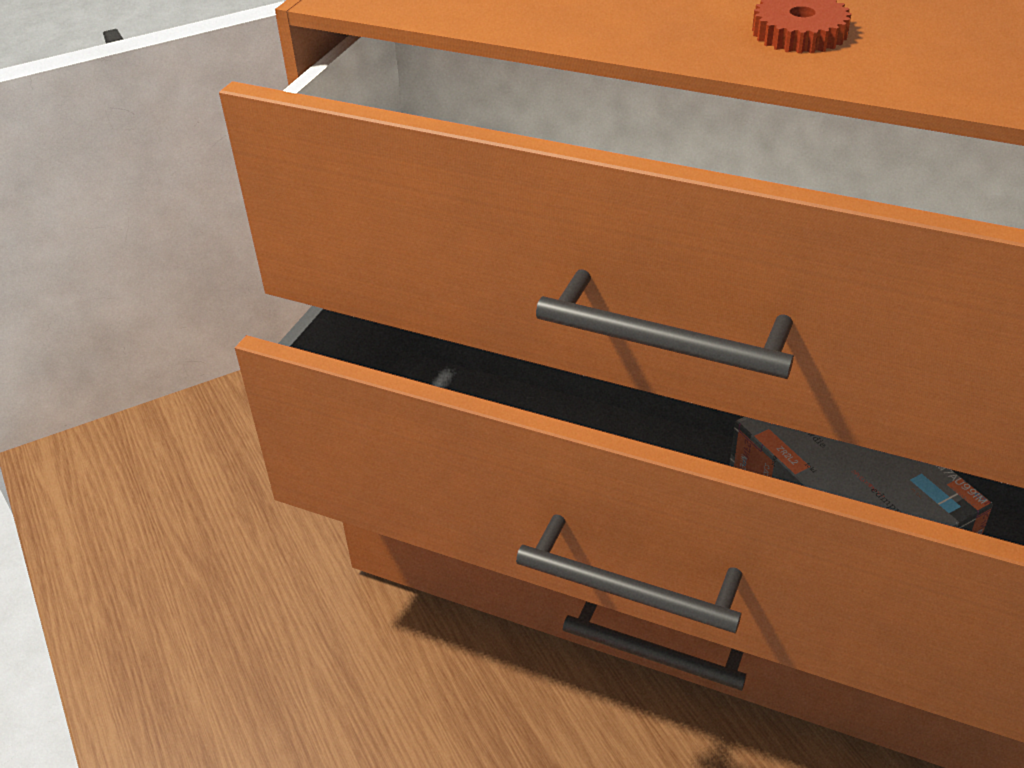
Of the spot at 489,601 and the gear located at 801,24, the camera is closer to the gear located at 801,24.
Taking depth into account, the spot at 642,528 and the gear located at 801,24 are 26.4 centimetres apart.
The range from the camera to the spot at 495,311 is 59.1 centimetres.
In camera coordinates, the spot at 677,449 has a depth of 74.4 centimetres.
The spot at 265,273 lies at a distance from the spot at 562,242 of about 19.3 centimetres.
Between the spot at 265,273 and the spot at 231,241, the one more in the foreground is the spot at 265,273.
